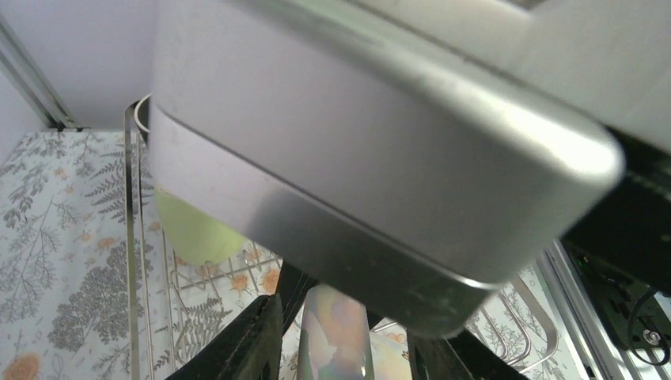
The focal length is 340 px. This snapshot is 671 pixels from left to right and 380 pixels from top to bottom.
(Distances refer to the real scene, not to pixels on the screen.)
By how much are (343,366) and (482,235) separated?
6.9 centimetres

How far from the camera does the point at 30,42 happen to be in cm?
46.9

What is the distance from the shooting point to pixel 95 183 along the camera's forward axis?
46.4 cm

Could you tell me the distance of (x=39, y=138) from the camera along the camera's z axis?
510mm

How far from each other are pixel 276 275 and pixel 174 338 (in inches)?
4.75

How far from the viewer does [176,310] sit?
36.8 centimetres

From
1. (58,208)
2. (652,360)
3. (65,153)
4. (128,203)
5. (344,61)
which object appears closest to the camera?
(344,61)

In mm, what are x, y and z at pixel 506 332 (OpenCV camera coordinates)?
(185, 157, 372)

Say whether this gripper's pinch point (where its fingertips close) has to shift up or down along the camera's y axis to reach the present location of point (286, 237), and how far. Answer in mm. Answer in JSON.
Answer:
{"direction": "up", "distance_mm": 29}

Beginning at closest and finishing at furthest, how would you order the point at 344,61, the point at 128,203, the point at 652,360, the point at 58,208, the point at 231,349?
the point at 344,61, the point at 231,349, the point at 128,203, the point at 652,360, the point at 58,208

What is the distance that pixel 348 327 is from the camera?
0.095 m

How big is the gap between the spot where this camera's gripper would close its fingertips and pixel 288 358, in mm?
286

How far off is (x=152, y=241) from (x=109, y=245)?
0.162 feet

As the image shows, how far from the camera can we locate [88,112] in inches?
22.25

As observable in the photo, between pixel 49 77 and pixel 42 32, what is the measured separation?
74mm

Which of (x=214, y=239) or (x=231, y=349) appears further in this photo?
(x=214, y=239)

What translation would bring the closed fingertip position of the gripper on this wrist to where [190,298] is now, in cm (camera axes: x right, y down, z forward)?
(-16.4, 8.6, 28.1)

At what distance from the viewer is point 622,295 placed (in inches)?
15.34

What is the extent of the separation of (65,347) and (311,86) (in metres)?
0.444

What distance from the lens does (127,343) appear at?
13.57 inches

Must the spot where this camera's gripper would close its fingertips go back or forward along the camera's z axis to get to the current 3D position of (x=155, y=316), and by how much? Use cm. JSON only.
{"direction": "forward", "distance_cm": 26.7}

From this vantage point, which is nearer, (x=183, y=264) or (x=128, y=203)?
(x=128, y=203)

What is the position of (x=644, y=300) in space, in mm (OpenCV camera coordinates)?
(344, 124, 379)

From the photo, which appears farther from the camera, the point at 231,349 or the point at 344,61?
the point at 231,349

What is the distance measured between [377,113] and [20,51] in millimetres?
652

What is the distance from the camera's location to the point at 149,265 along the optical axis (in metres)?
0.397

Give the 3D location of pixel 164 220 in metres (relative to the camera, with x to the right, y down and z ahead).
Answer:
(-0.166, 0.030, 0.328)
